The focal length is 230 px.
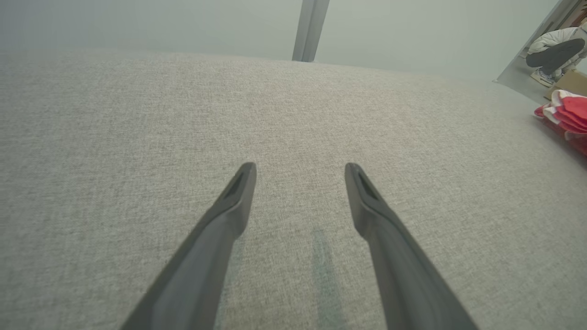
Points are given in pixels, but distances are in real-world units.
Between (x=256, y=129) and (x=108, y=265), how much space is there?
0.410ft

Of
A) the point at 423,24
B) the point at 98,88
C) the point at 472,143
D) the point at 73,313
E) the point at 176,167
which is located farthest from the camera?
the point at 423,24

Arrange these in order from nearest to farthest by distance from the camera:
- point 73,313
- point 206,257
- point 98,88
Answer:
point 206,257
point 73,313
point 98,88

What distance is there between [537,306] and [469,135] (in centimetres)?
17.3

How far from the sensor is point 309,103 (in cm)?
22.6

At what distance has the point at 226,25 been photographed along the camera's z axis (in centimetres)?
51.0

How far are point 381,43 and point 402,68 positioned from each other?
0.143 meters

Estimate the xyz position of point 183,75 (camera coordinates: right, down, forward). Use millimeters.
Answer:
(-117, -82, 224)

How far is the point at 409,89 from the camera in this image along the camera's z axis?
0.314 metres

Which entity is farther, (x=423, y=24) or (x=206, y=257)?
(x=423, y=24)

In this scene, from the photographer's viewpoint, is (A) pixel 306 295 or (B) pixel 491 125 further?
(B) pixel 491 125

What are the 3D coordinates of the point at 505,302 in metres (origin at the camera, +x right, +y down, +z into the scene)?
(0.125, 0.089, 0.126)

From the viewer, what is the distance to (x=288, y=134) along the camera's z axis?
185 millimetres

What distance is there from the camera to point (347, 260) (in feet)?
0.404

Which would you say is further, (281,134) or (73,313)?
(281,134)

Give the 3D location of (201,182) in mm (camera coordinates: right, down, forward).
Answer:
(-60, 17, 139)

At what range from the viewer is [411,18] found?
644 millimetres

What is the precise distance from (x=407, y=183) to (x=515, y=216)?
97 mm

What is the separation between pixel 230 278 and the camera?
0.347ft

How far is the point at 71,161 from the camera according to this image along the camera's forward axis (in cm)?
13.1

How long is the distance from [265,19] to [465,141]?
50.0 centimetres

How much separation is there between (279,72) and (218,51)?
355 mm

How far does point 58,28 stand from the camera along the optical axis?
414 mm
